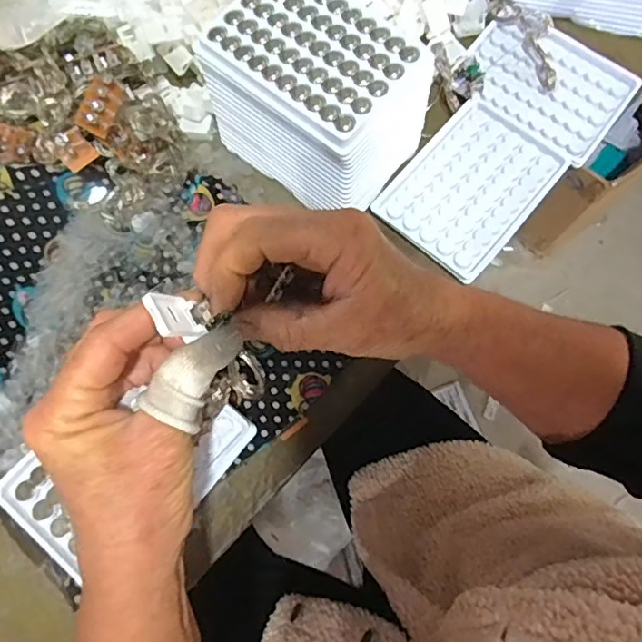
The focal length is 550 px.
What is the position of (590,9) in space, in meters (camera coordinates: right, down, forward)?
(0.222, -0.256, 0.431)

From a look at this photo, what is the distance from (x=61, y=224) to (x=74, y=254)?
0.02 m

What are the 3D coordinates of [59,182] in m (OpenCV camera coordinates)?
(-0.187, -0.099, 0.401)

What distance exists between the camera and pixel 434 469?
51.2cm

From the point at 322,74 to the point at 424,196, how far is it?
124 mm

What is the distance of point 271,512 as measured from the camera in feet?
3.09

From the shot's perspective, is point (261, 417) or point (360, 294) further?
point (261, 417)

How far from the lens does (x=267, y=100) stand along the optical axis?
34.6 centimetres

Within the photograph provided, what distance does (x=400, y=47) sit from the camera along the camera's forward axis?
13.30 inches

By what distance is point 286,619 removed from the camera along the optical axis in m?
0.49

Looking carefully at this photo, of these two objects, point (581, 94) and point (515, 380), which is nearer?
point (515, 380)

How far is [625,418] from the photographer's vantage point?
1.032 feet

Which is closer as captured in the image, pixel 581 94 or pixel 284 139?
pixel 284 139

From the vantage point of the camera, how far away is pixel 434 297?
0.27m

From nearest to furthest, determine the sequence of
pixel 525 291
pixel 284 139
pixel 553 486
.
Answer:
pixel 284 139 < pixel 553 486 < pixel 525 291

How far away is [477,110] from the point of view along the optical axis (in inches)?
16.82

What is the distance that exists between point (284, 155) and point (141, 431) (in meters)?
0.23

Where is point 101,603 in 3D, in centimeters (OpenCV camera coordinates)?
(-9.2, 11.9, 23.9)

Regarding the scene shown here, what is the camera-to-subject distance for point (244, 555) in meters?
0.54

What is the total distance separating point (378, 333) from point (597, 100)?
0.31 m

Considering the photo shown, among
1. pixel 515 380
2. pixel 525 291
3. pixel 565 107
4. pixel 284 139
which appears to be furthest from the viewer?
pixel 525 291

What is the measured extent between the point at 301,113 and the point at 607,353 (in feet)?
0.75

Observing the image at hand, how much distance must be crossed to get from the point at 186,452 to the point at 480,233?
26.2 cm
